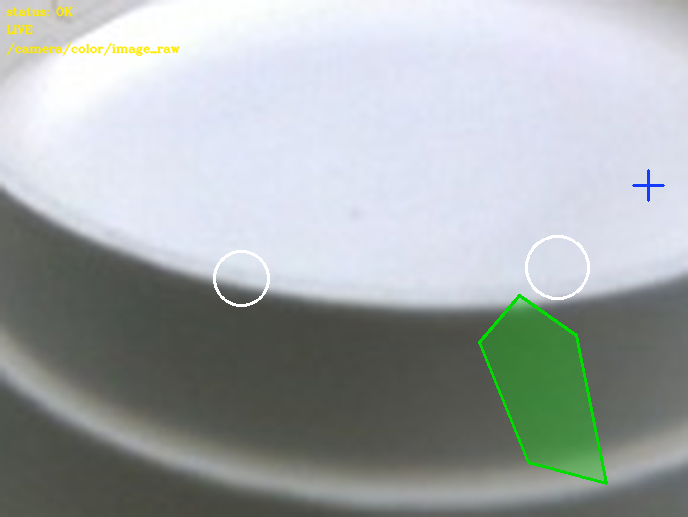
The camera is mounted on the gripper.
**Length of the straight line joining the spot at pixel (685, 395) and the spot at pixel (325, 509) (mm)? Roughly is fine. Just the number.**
19

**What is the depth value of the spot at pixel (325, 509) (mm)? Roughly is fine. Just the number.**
53

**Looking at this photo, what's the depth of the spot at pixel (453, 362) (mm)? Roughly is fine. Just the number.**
50

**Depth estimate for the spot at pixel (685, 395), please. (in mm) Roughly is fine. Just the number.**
55

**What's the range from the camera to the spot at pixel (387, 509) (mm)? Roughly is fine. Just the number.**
52

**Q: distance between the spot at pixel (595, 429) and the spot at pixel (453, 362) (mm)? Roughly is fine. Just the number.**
9

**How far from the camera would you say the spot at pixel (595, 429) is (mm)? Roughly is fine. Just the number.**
53

